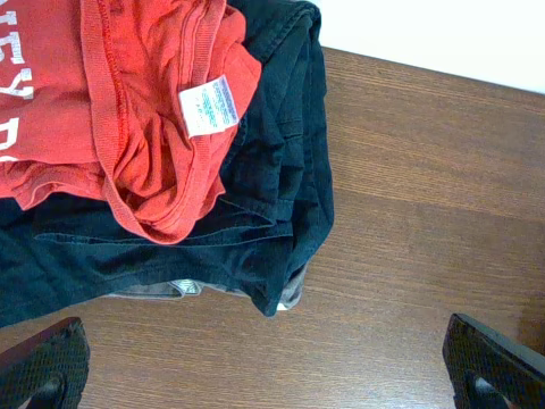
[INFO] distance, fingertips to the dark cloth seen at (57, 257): 0.238 meters
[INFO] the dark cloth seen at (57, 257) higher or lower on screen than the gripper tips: higher
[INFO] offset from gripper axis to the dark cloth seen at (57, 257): 0.158 meters left / 0.083 meters down
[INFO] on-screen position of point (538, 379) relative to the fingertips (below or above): below
